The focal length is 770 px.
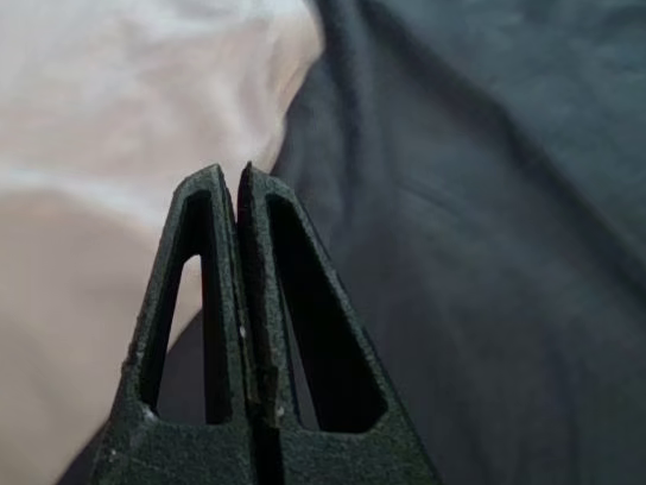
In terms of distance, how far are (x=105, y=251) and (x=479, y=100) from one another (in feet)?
0.710

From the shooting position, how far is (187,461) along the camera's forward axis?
0.078m

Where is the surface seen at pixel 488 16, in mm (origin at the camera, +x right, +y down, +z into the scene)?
(95, -136, 483)

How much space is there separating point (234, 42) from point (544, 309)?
0.185 metres

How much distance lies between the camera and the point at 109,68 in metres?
0.361

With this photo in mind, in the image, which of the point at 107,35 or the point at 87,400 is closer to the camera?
the point at 87,400

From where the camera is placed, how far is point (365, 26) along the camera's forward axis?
0.442 m

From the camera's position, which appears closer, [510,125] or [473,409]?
[473,409]

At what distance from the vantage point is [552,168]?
1.279 ft

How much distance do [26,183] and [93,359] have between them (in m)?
0.082

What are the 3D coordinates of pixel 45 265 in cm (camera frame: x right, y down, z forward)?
(-11.0, 1.0, 29.1)

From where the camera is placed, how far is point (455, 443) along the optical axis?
30.1cm

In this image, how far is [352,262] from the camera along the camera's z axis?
0.327 m

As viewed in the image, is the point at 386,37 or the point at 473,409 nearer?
the point at 473,409

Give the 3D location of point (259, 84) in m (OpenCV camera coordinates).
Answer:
(-0.031, -0.074, 0.358)

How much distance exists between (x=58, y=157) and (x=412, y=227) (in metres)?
0.157

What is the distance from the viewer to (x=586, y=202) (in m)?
0.379

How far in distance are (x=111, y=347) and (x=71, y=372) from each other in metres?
0.018

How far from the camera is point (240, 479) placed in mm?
78

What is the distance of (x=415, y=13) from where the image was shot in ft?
1.531

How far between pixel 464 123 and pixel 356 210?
0.301 ft
